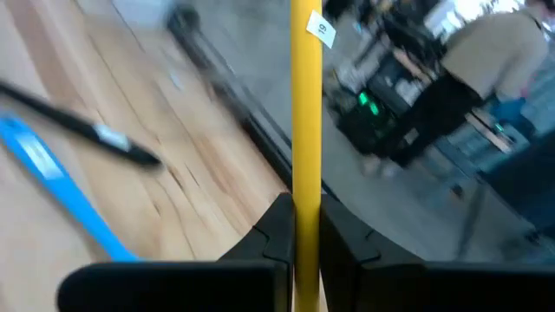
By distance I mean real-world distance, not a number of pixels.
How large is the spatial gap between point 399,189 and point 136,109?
2.77 meters

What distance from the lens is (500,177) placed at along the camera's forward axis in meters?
3.47

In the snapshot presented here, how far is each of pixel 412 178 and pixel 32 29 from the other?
3.29 metres

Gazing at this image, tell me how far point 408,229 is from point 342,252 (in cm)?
254.5

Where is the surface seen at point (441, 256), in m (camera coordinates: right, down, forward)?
(1.353, 0.813, 2.311)

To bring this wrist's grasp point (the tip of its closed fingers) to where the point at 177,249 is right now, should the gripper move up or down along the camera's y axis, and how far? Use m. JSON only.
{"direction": "down", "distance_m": 0.066}

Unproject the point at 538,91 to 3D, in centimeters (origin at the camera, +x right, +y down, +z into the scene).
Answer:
(255.5, -64.8, 275.3)

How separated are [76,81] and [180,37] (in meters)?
0.23

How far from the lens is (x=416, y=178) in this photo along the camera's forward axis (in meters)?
3.05

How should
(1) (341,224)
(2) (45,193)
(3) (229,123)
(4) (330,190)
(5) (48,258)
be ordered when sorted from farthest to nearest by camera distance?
(4) (330,190), (3) (229,123), (2) (45,193), (5) (48,258), (1) (341,224)

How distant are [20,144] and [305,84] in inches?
10.38

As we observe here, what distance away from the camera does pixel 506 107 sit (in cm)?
266.4

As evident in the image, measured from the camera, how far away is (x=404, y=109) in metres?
2.69

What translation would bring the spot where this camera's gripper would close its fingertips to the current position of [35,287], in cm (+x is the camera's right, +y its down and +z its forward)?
(-17.3, 6.9, 7.9)

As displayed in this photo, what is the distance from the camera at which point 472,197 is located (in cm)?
377.5

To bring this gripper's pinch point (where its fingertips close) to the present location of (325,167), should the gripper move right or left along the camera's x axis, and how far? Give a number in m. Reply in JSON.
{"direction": "right", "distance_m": 0.371}

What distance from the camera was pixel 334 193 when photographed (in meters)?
2.07

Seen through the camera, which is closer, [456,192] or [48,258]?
[48,258]

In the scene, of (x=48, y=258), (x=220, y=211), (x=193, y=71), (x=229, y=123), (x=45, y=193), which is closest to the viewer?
(x=48, y=258)

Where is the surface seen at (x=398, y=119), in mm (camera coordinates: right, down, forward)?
(1093, -346, 2548)

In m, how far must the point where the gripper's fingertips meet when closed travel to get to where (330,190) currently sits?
2.02

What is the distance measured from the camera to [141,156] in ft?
0.96

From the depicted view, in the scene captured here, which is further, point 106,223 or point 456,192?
point 456,192

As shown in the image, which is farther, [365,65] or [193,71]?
[365,65]

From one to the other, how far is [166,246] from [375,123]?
2.70 m

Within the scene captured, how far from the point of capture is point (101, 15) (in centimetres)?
42.0

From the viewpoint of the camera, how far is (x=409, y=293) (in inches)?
1.53
